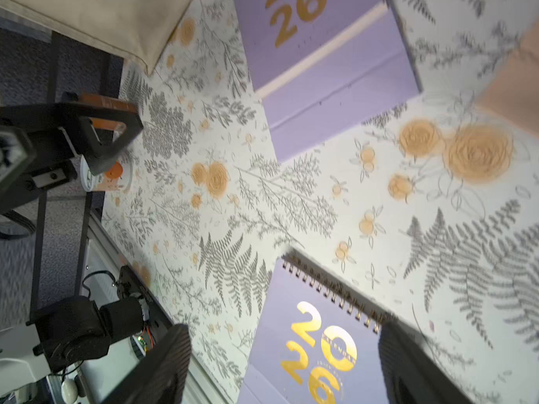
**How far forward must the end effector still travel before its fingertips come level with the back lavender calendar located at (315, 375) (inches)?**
Roughly 3.7 inches.

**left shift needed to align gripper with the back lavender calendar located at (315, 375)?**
No.

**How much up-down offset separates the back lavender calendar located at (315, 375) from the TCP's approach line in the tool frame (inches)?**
7.4 inches down.

